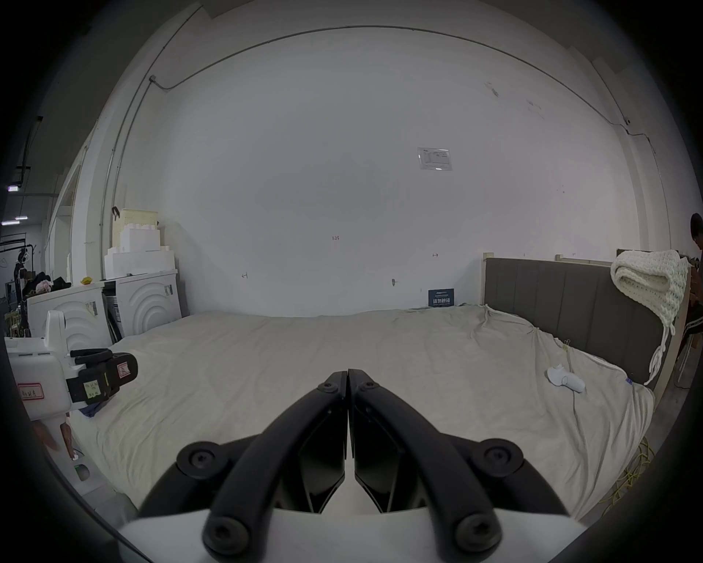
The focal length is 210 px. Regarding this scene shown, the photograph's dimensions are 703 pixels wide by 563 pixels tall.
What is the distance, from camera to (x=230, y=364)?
599 millimetres

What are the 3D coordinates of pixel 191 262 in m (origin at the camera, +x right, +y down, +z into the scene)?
(-1.242, -0.155, 1.305)

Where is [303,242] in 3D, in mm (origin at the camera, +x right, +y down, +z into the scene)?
(-295, -246, 1244)

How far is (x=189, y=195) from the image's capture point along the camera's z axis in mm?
1236

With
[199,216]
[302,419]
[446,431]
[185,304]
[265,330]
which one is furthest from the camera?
[185,304]

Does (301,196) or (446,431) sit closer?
(446,431)

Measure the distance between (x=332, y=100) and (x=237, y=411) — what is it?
1743 mm

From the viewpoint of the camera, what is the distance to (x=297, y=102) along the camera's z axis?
3.634 ft

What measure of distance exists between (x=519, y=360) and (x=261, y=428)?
2.398 feet

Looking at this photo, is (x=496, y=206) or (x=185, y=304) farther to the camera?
(x=185, y=304)

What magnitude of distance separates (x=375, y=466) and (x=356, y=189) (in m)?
1.29

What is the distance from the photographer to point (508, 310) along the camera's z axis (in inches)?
33.18

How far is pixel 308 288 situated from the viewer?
4.184 feet

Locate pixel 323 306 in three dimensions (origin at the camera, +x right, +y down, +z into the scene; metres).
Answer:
(-0.178, 0.154, 1.283)

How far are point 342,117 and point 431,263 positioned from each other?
44.89 inches

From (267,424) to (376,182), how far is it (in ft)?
4.17

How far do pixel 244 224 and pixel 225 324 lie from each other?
666 millimetres

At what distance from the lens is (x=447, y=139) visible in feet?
3.61

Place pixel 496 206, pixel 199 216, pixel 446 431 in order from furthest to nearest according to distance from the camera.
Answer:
pixel 199 216 → pixel 496 206 → pixel 446 431

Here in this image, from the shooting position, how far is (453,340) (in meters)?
0.71

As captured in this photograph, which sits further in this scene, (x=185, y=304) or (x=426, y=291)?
(x=185, y=304)

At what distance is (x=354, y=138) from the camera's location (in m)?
1.14

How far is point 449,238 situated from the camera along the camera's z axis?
3.913ft
